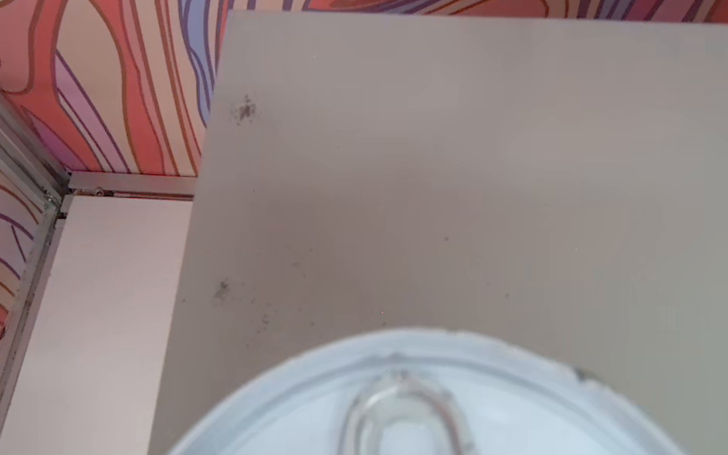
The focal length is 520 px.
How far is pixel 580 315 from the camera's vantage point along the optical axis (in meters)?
0.131

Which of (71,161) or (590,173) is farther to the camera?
(71,161)

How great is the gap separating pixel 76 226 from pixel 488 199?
1.748ft

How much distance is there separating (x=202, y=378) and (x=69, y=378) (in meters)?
0.439

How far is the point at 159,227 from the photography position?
556mm

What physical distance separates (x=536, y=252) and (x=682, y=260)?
0.039m

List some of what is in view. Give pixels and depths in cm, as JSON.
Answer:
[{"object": "counter", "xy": [580, 198], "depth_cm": 14.8}]

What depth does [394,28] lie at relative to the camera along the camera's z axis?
0.586 ft

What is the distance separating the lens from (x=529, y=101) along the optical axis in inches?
6.46

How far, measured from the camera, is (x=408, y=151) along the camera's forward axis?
155mm

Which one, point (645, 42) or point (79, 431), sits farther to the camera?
point (79, 431)

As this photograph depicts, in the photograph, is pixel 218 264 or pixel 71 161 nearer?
pixel 218 264

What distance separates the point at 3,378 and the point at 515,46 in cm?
56.1

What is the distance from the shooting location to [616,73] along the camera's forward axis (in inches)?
6.68

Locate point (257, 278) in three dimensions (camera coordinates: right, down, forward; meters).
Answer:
(-0.028, 0.013, 0.135)

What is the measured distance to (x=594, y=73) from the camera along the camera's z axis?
0.557 feet

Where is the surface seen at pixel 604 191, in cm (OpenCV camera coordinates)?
(6.8, -0.9, 14.9)

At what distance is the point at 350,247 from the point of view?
0.139m
